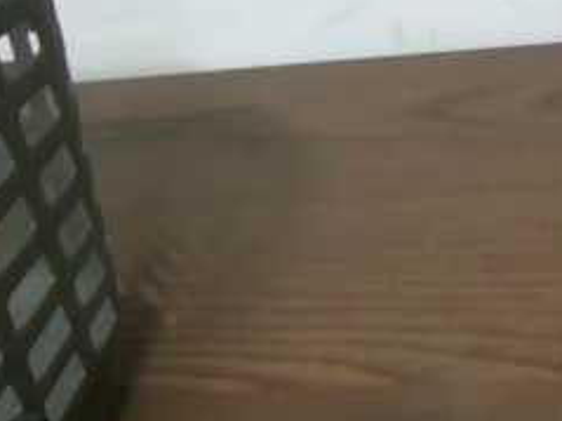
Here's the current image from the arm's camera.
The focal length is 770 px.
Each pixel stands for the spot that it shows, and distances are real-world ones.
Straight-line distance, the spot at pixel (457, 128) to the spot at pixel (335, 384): 8.9 in.
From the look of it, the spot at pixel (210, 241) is 17.5 in from the camera.
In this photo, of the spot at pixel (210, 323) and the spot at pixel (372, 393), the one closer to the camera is the spot at pixel (372, 393).
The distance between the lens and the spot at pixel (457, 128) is 19.4 in.
